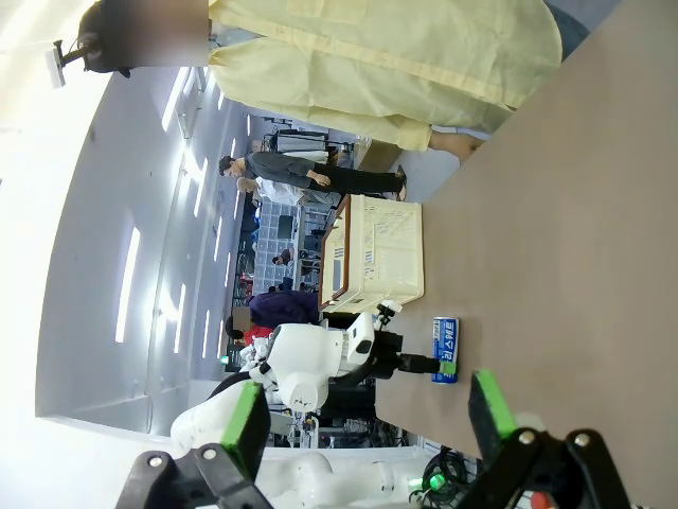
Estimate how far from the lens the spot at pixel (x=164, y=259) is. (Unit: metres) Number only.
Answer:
3.972
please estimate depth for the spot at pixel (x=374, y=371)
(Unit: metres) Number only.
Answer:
0.609
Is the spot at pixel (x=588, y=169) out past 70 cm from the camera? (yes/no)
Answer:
No
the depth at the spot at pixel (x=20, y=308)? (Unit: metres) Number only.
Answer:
1.650
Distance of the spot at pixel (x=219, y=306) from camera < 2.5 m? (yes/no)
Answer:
No
